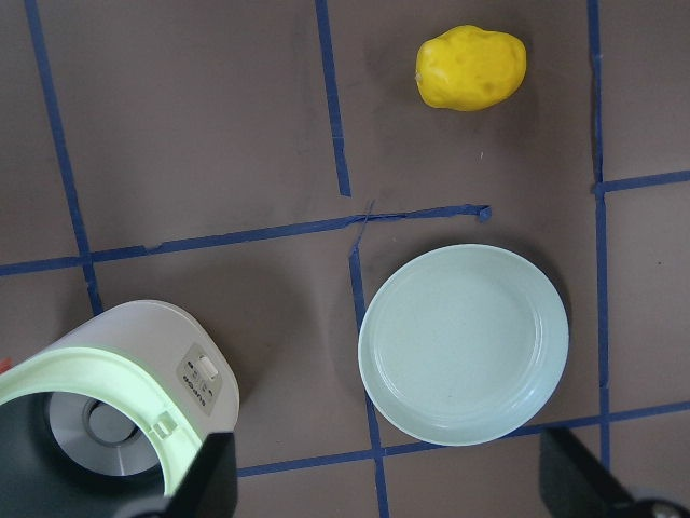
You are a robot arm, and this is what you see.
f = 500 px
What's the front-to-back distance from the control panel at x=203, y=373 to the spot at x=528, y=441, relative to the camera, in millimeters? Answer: I'd say 123 millimetres.
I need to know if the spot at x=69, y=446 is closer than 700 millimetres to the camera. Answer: yep
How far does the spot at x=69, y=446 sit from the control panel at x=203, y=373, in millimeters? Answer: It comes to 145 millimetres.
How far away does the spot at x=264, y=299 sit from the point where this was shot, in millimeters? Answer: It's about 475 millimetres away.
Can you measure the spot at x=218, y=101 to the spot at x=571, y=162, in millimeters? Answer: approx 327 millimetres
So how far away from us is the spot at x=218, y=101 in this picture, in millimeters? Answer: Somewhere near 438 millimetres.
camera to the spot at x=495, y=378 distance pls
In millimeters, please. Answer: Depth: 493 millimetres.
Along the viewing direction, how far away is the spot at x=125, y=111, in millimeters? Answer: The depth is 436 millimetres.
